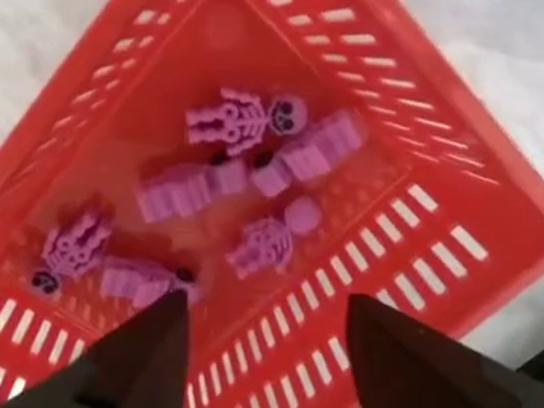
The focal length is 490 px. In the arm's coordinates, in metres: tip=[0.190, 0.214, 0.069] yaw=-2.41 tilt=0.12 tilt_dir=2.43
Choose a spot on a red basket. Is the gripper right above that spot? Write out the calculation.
Red basket: at (236, 182)
Spot straight below the gripper: (253, 205)
Gap right in the picture ≈ -0.007 m
Gap up in the picture ≈ 0.010 m
Picture right, in the arm's axes = (cos(yaw), sin(yaw)) = (cos(-2.41), sin(-2.41)) = (-0.744, -0.668)
Picture up, in the arm's axes = (-sin(yaw), cos(yaw)) = (0.668, -0.744)
Move = gap right * picture right + gap up * picture up = -0.007 * (-0.744, -0.668) + 0.010 * (0.668, -0.744) = (0.012, -0.003) m
Goal = tip + move = (0.190, 0.214) + (0.012, -0.003) = (0.202, 0.211) m
Distance to move = sqrt(0.012^2 + (-0.003)^2) = 0.012 m
Lined up (within 0.02 m)? 0.012 < 0.02, so yes
